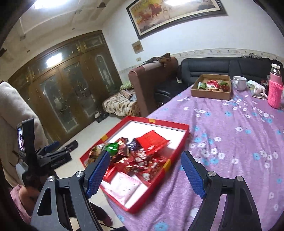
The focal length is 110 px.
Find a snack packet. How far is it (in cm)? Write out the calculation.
Location: (153, 141)
Endpoints: (142, 148), (161, 135)
Apparent size = sqrt((161 - 142)**2 + (148 - 135)**2) = 23 px
True size ~ 5.4 cm
Distance from the camera = focal length * true size / apparent size = 110 * 5.4 / 23 = 25.8 cm
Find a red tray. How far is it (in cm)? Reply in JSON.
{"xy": [181, 142], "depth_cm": 25.3}
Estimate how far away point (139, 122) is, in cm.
42.8
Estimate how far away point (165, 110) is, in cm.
45.7
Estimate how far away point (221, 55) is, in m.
1.111
